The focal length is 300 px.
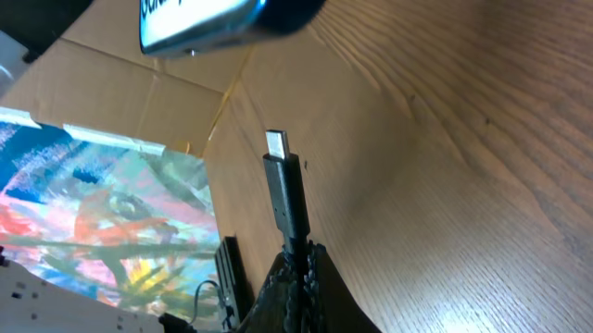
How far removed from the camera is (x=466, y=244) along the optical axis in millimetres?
245

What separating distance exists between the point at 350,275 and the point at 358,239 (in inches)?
1.64

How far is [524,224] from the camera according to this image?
0.22 meters

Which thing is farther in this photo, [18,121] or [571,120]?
[18,121]

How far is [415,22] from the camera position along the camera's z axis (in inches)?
13.13

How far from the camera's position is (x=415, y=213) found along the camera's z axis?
0.944 feet

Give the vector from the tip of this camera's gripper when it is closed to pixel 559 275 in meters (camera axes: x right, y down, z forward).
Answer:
(0.174, 0.038, 0.100)

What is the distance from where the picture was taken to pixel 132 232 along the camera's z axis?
1.04m

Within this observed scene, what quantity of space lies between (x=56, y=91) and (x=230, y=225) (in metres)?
0.50

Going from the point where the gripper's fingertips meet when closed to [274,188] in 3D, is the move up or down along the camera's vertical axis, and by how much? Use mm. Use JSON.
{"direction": "up", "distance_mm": 29}

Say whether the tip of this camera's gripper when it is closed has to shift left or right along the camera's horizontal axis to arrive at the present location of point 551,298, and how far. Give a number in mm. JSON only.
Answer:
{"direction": "right", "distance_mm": 170}

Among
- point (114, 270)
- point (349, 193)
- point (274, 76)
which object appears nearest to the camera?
point (349, 193)

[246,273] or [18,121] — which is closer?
[246,273]

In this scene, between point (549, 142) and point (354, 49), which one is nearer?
point (549, 142)

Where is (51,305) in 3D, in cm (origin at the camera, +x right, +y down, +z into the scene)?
(-23.5, 13.7, 28.8)

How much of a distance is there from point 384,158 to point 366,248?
100mm

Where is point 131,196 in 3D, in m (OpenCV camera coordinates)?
(-0.509, 0.099, 0.935)

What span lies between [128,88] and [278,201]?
0.77m

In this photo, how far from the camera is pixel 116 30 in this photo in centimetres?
63.6

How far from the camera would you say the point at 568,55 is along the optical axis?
0.21 metres

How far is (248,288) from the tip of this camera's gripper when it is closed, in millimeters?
467

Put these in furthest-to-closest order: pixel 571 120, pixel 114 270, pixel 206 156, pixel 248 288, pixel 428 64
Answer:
pixel 114 270 → pixel 206 156 → pixel 248 288 → pixel 428 64 → pixel 571 120

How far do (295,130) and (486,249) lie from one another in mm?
324

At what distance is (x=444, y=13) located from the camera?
0.999 feet

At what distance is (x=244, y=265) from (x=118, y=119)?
50.9 cm

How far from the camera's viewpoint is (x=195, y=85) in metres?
0.76

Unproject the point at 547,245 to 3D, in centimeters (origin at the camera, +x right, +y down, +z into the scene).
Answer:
(17.3, 5.5, 20.3)
